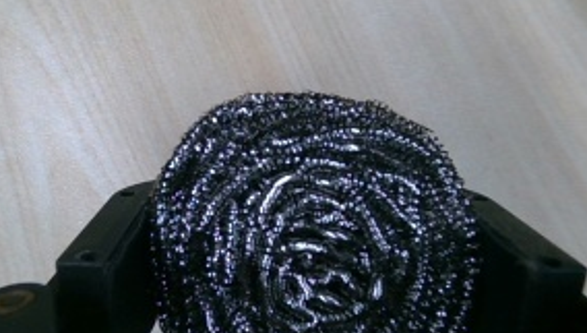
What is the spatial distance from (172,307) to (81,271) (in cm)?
1.8

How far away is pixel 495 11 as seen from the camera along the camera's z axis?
0.438 ft

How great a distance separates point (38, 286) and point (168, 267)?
0.067 ft

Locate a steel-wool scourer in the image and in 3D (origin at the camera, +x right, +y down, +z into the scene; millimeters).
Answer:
(315, 265), at (3, 16, 74)

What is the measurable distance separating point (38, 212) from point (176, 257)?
0.070 meters

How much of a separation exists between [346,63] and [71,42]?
8.0cm

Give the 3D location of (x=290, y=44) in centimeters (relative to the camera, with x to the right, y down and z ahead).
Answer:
(-0.1, -3.5, 13.0)

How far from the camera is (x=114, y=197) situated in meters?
0.089

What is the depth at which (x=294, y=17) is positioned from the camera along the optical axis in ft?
0.430

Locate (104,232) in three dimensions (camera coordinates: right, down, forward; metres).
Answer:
(-0.032, 0.011, 0.074)

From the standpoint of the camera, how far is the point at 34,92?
12.5cm

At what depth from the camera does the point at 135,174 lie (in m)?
0.124

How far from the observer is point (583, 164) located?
12.9cm

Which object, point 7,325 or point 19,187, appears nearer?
point 7,325

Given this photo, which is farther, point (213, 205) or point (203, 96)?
point (203, 96)

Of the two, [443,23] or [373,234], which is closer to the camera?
[373,234]

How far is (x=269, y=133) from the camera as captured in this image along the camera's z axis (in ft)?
0.250

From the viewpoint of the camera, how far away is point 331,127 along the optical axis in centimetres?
7.6
